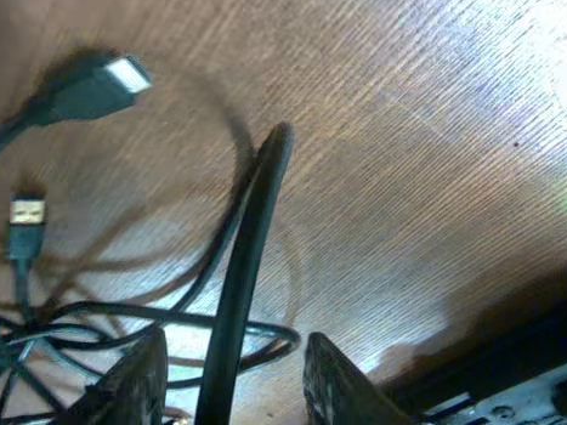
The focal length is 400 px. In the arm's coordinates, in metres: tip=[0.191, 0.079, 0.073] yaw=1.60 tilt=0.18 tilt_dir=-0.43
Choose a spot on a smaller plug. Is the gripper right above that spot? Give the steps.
Smaller plug: pixel (28, 213)
Going straight down, the gripper lands at: (257, 176)
Offset right in the image ≈ -0.104 m
Offset up in the image ≈ -0.022 m
Image right, in the arm's axes = (cos(yaw), sin(yaw)) = (cos(1.60), sin(1.60)) = (-0.029, 1.000)
Image up, in the arm's axes = (-sin(yaw), cos(yaw)) = (-1.000, -0.029)
Move = offset right × image right + offset up × image up = -0.104 × (-0.029, 1.000) + (-0.022) × (-1.000, -0.029) = (0.025, -0.103) m
Goal = tip + move = (0.191, 0.079) + (0.025, -0.103) = (0.216, -0.024) m
Length of the move = √(0.025² + (-0.103)²) = 0.106 m
Lined up (within 0.02 m)? 0.106 ≥ 0.02, so no
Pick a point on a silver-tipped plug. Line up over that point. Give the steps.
Silver-tipped plug: pixel (124, 73)
Going straight down, the gripper lands at: (257, 176)
Offset right in the image ≈ -0.048 m
Offset up in the image ≈ 0.043 m
Image right, in the arm's axes = (cos(yaw), sin(yaw)) = (cos(1.60), sin(1.60)) = (-0.029, 1.000)
Image up, in the arm's axes = (-sin(yaw), cos(yaw)) = (-1.000, -0.029)
Move = offset right × image right + offset up × image up = -0.048 × (-0.029, 1.000) + 0.043 × (-1.000, -0.029) = (-0.042, -0.049) m
Goal = tip + move = (0.191, 0.079) + (-0.042, -0.049) = (0.149, 0.030) m
Length of the move = √((-0.042)² + (-0.049)²) = 0.065 m
Already lined up (within 0.02 m)? 0.065 ≥ 0.02, so no
